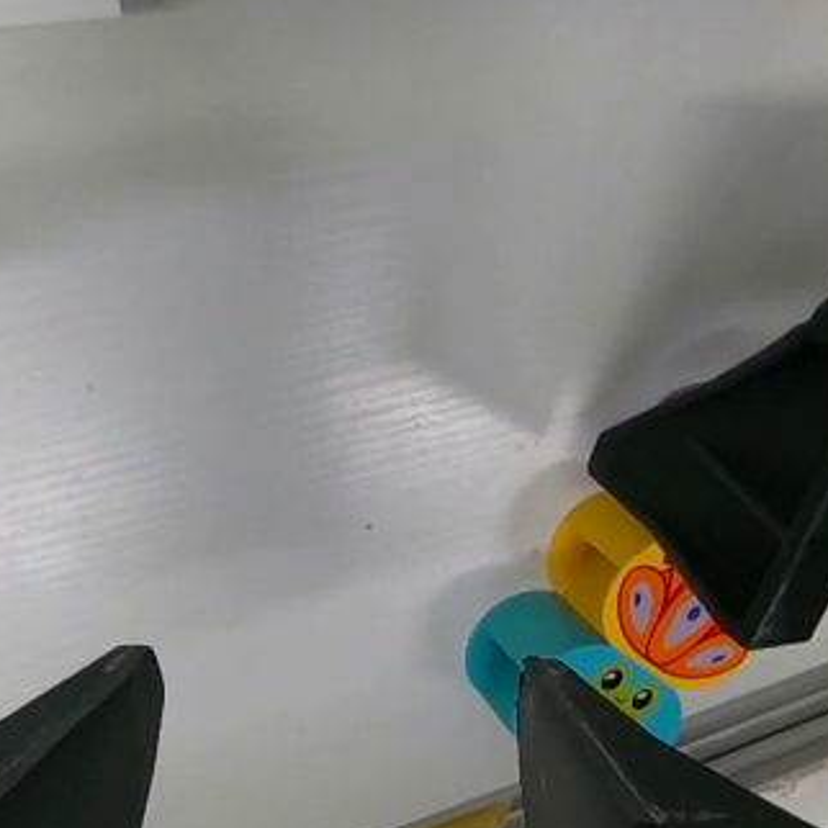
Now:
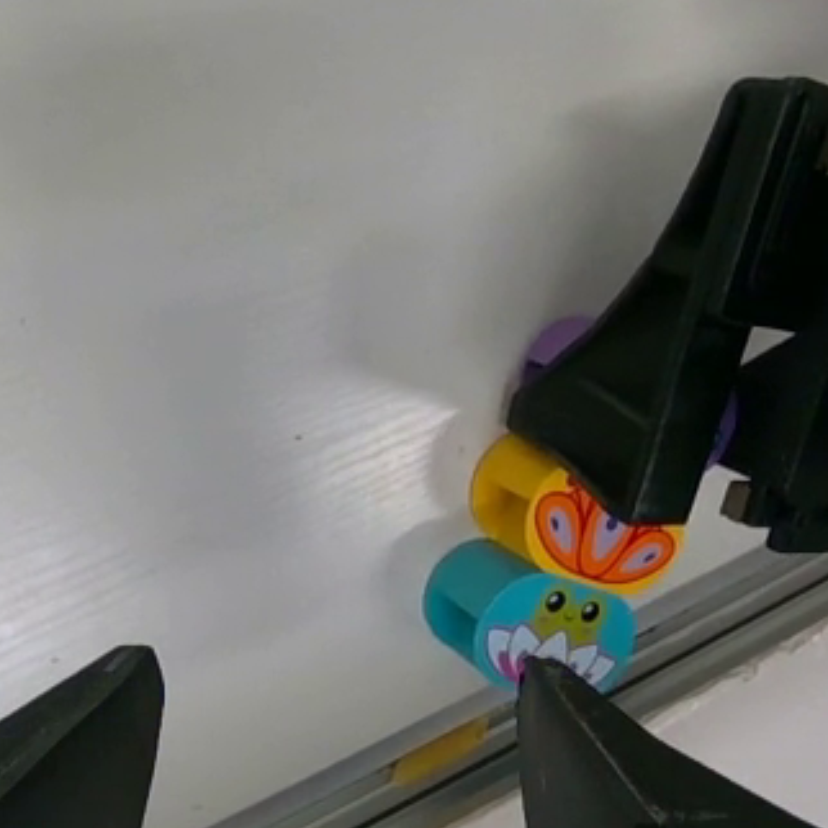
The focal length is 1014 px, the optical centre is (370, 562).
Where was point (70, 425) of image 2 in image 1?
[126, 497]
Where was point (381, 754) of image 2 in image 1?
out of view
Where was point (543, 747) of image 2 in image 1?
on the gripper
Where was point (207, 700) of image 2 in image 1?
[230, 777]
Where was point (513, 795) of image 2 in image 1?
out of view
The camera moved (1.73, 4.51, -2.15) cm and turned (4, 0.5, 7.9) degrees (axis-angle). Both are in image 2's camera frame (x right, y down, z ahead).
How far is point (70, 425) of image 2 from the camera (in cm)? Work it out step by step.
In image 1: (126, 497)
Lens distortion: small
Corrected for the turn = (126, 497) rotated by (-4, -0.5, -7.9) degrees = (115, 602)
Disparity in y = 602 − 425 = 177 px
Pixels from centre = 602 − 562 = 40 px
Depth = (focal length × move down − pixels from centre × move ahead) ÷ disparity = (1014 × 4.51 − 40 × (-2.15)) ÷ 177 = (4573.14 − (-86)) ÷ 177 = 4659.14 ÷ 177 = 26.3 cm
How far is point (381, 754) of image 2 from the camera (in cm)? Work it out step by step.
In image 1: out of view, so can't triangulate
Depth ≈ 34.3 cm
